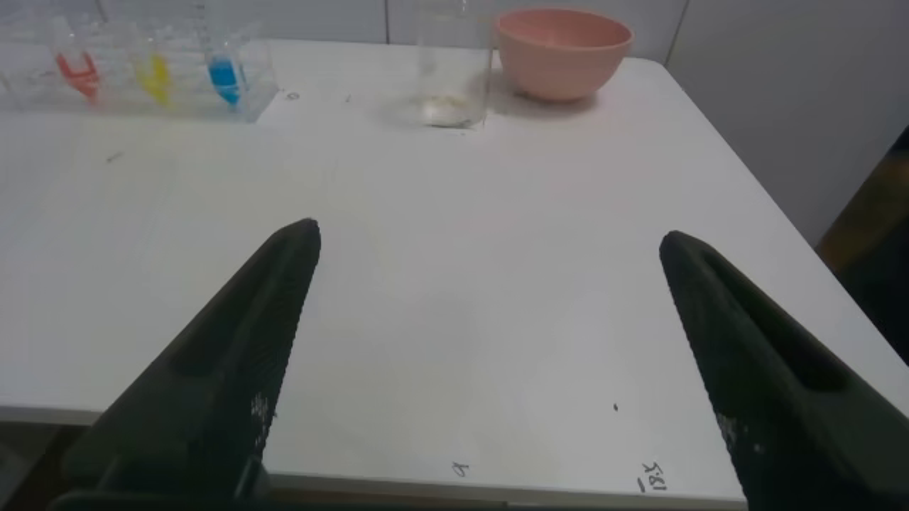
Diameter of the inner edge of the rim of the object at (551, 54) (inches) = 5.6 inches
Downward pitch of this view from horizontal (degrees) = 42°
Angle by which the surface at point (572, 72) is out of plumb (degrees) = 21°
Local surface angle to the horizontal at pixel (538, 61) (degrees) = 69°
